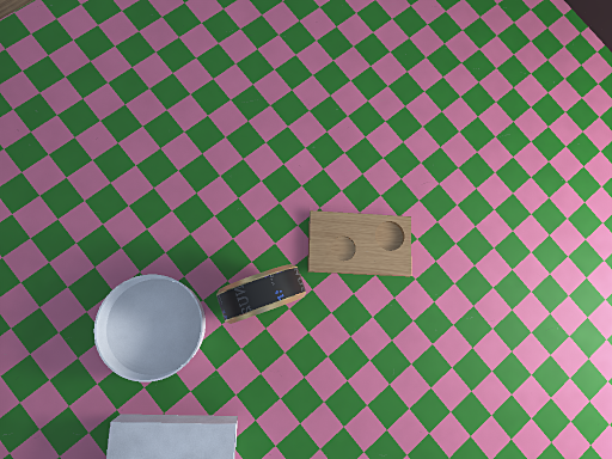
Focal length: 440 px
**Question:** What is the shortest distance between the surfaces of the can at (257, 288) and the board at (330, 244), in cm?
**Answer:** 2.4

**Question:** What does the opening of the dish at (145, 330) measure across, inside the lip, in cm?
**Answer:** 9.9

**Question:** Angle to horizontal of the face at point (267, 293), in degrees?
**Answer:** 5

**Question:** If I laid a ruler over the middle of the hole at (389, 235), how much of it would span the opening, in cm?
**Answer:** 3.4

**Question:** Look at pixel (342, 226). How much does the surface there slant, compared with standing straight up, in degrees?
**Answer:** 90

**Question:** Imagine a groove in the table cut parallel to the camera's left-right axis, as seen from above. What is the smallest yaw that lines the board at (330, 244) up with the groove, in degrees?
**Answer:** 2

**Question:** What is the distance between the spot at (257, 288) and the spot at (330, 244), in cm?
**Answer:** 12.3

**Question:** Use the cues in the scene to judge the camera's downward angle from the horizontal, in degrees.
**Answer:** 78

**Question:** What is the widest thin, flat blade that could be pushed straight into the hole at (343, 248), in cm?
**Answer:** 2.8

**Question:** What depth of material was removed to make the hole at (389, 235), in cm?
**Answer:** 0.7

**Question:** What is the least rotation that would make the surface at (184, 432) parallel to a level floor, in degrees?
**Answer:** 0

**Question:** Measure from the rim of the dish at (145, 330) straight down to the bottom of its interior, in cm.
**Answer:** 2.7

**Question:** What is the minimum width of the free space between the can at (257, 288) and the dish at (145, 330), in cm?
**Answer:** 2.0

